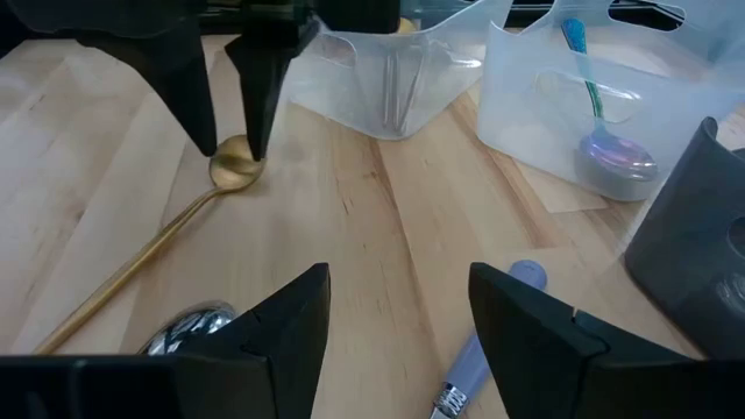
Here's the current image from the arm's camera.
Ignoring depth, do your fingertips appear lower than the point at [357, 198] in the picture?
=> yes
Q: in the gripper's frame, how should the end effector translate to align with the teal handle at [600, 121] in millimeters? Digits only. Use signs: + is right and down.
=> (124, -28)
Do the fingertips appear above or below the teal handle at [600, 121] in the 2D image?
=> below
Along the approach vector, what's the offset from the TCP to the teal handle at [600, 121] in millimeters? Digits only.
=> 127
